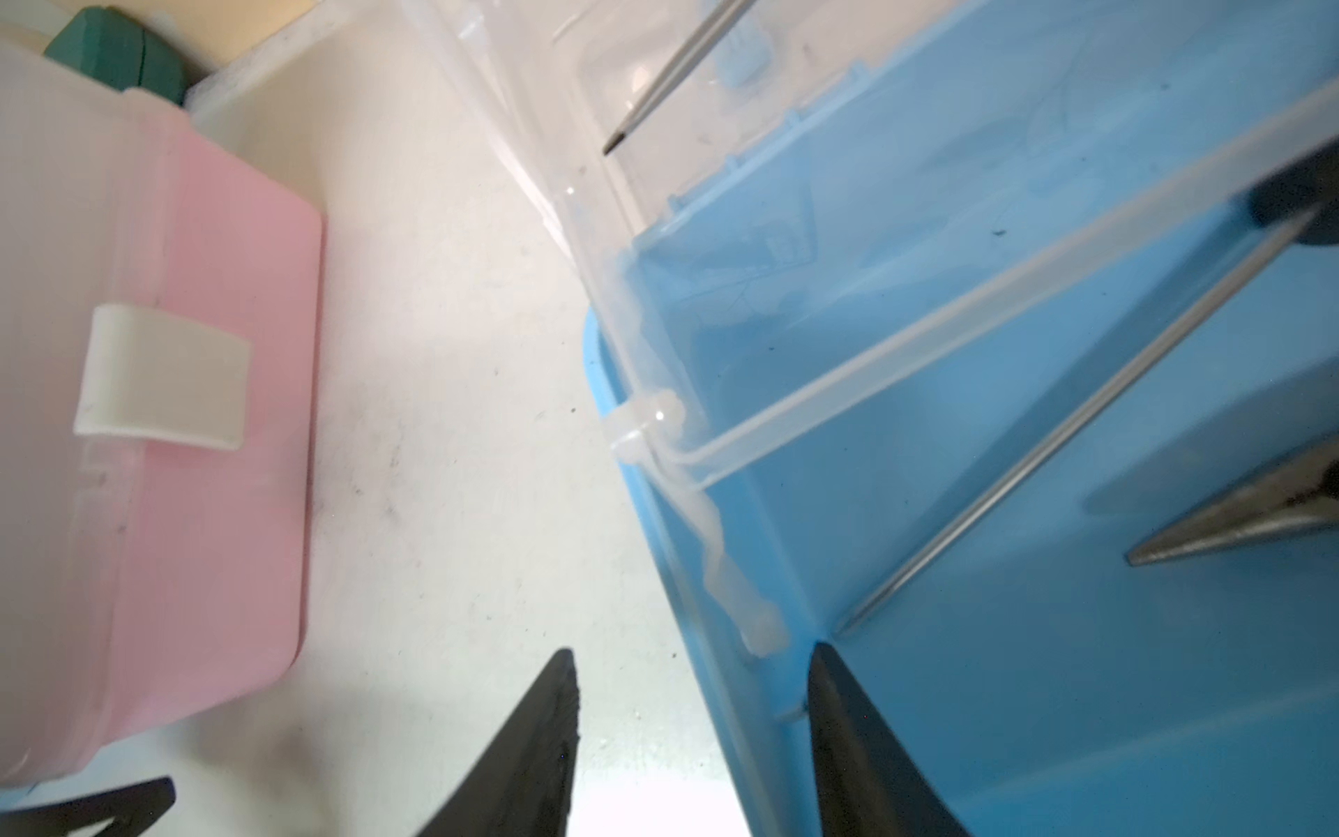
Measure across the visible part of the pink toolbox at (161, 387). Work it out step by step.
Actual size ≈ 24.1 cm
Edge pixels: (161, 100), (161, 723)
Size in the image = 723 - 100 = 623 px
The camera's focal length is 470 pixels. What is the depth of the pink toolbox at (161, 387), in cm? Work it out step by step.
Distance from the camera = focal length × actual size / size in the image = 470 × 24.1 / 623 = 18.2 cm
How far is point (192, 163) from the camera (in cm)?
21.2
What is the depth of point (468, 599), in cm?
19.3
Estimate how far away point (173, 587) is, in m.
0.18
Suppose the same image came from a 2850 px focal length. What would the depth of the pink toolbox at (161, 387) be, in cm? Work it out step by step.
Distance from the camera = focal length × actual size / size in the image = 2850 × 24.1 / 623 = 110.2 cm
